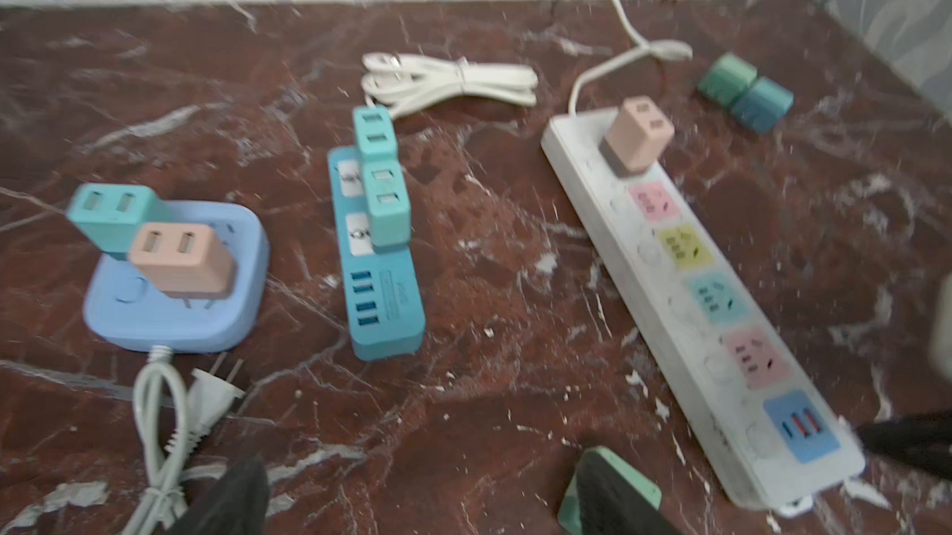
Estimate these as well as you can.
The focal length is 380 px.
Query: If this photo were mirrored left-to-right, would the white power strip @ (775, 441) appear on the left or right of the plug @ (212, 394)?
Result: Left.
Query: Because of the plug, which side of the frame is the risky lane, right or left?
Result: Left.
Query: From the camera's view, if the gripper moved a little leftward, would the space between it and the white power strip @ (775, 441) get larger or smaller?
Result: Larger.
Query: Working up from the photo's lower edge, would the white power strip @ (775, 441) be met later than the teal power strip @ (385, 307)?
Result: No.
